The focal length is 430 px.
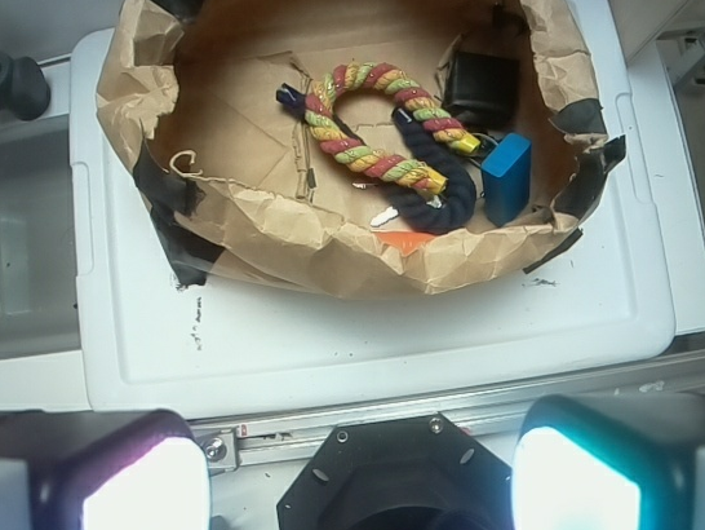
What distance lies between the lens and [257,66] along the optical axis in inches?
12.55

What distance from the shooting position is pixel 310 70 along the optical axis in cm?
31.9

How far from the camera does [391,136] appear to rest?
309 mm

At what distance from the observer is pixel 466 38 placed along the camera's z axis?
0.319 m

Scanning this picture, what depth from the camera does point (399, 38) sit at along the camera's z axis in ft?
1.055
